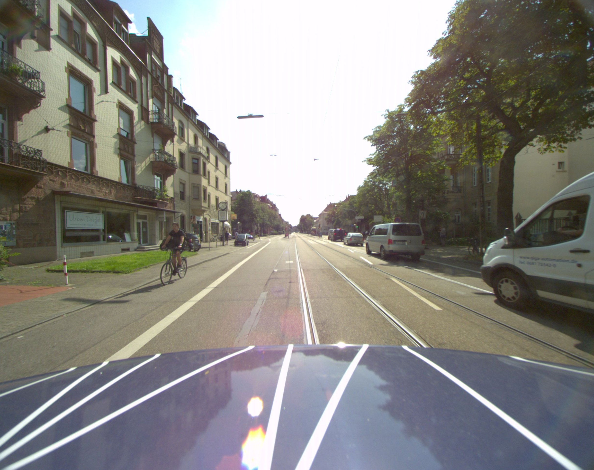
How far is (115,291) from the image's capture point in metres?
6.64

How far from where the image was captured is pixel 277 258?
14.0 m

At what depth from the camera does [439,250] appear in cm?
1750

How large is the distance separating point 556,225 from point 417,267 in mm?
6683

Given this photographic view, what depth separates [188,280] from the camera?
8072 mm

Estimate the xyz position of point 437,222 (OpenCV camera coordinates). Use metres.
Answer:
(13.02, -1.13, 20.84)

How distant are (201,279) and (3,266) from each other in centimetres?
552

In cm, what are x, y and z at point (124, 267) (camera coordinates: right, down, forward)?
(-751, 140, 941)

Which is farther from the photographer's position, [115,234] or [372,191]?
[372,191]

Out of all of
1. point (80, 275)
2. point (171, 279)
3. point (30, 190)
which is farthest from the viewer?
point (30, 190)

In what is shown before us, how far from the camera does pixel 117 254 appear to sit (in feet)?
49.5

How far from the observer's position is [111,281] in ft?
25.1

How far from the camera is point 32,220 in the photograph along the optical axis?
10.2 m

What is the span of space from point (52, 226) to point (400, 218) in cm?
2760

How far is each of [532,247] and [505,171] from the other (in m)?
8.80

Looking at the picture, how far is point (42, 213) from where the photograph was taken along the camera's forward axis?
1054 centimetres

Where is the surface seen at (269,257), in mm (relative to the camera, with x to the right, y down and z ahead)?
(-1832, 1504, 14737)

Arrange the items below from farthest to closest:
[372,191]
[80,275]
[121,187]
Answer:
1. [372,191]
2. [121,187]
3. [80,275]

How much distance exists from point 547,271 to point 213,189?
35.5m

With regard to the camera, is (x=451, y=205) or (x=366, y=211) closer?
(x=451, y=205)

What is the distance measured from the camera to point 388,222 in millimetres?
34572

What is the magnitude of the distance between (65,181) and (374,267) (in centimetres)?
1671

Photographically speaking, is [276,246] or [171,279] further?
[276,246]
